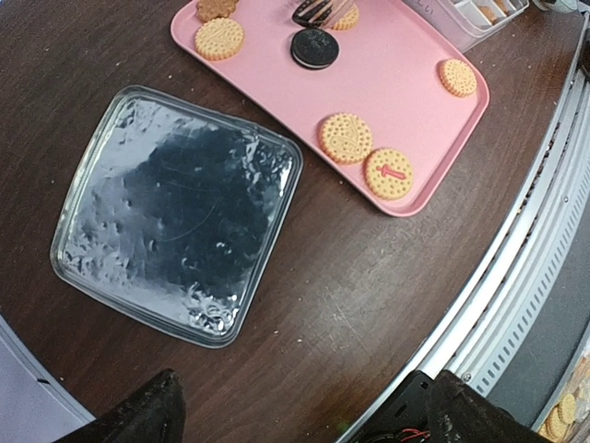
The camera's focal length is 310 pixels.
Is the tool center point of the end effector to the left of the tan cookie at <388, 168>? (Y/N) Y.
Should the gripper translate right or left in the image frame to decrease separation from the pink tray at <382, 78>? right
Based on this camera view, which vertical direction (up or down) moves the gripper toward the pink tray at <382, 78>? up
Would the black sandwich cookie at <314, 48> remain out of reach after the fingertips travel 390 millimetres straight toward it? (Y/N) N.
